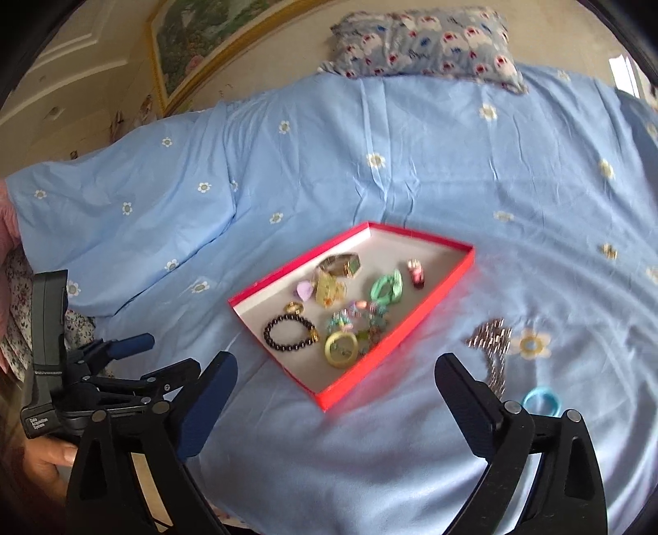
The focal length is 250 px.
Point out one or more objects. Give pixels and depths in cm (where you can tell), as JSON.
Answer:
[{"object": "black bead bracelet", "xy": [288, 333]}, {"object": "yellow ring", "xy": [341, 350]}, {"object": "red tray", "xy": [341, 388], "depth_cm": 19.3}, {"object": "small blue ring", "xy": [542, 401]}, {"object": "patterned pillow", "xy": [424, 41]}, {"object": "dark sparkly chain", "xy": [494, 350]}]

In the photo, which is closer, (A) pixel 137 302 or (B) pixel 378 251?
(B) pixel 378 251

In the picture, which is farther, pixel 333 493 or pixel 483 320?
pixel 483 320

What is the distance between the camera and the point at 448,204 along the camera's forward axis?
477 mm

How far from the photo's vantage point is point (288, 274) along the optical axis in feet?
1.240

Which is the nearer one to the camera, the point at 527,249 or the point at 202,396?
the point at 202,396

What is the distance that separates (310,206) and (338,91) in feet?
1.141

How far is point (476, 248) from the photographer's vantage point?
1.085 ft

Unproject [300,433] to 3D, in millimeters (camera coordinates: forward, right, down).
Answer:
(176, -27, 121)

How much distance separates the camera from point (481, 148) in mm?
450

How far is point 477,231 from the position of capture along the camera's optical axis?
0.359 metres

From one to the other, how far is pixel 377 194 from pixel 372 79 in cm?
35.2

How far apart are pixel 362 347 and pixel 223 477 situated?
0.181 m

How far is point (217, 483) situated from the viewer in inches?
5.50

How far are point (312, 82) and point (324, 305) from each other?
688 millimetres

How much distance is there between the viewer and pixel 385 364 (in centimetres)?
22.0

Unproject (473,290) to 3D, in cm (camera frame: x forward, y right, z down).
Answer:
(27.3, 16.8, 1.0)

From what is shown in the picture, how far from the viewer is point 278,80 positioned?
0.780 metres
